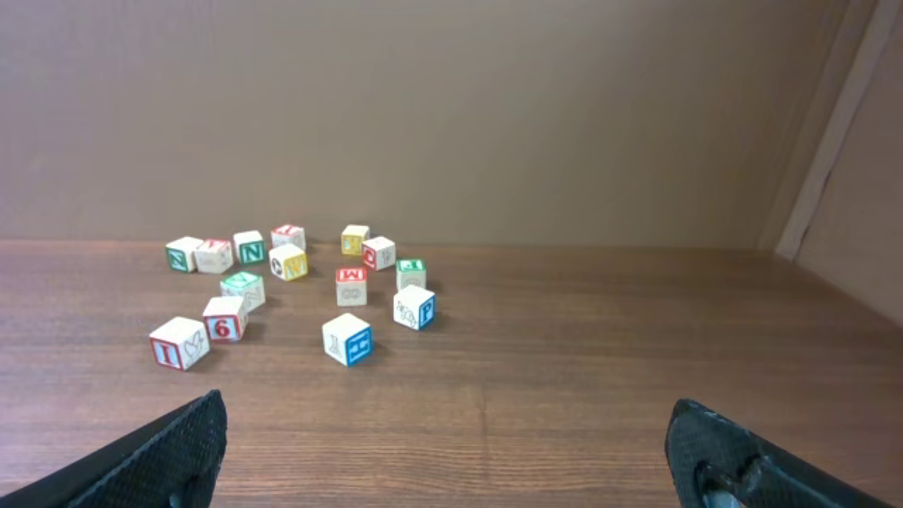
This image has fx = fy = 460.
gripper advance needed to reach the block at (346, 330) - 25.8 centimetres
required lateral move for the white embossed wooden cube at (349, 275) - Left
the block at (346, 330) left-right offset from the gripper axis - Left: 8.8 centimetres
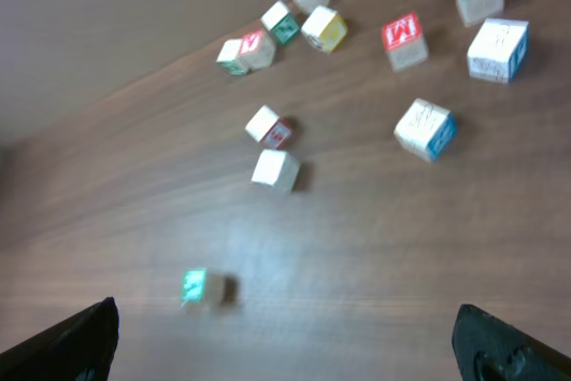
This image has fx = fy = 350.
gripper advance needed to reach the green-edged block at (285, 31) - 38.5 centimetres
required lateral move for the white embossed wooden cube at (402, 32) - Right
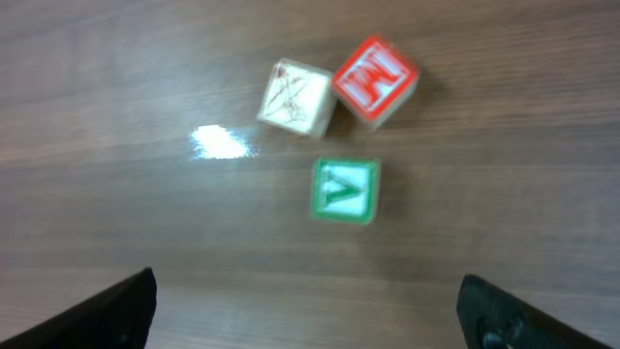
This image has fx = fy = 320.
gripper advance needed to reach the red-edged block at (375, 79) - 8.0 centimetres
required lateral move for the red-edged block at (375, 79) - Right
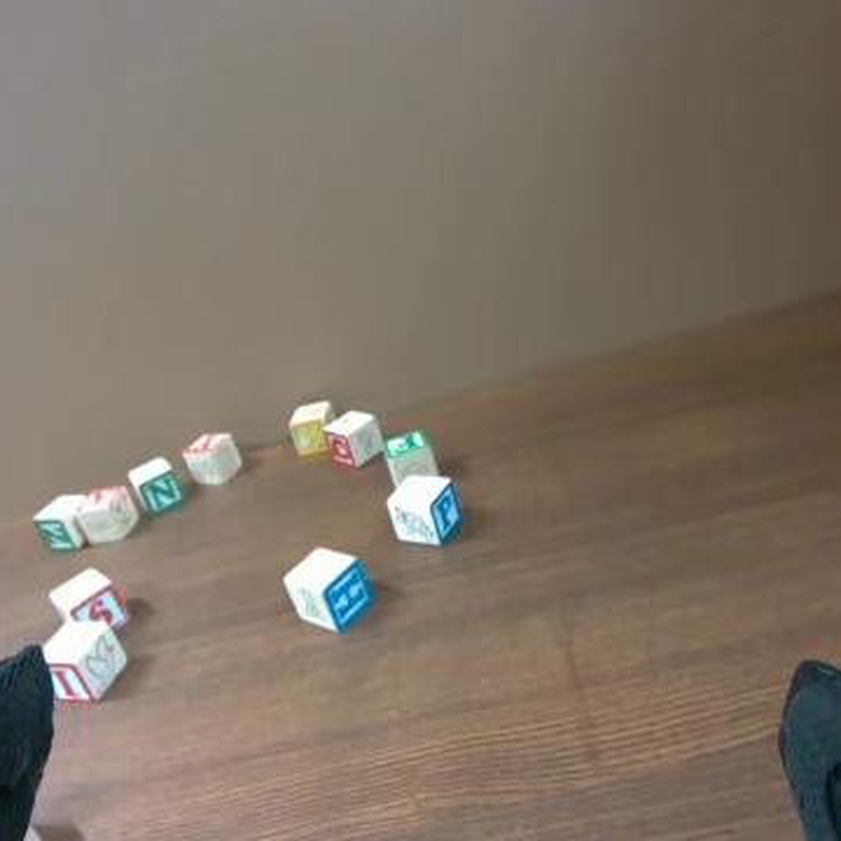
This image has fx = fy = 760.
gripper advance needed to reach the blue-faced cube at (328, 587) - 24.7 centimetres
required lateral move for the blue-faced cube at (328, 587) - Left
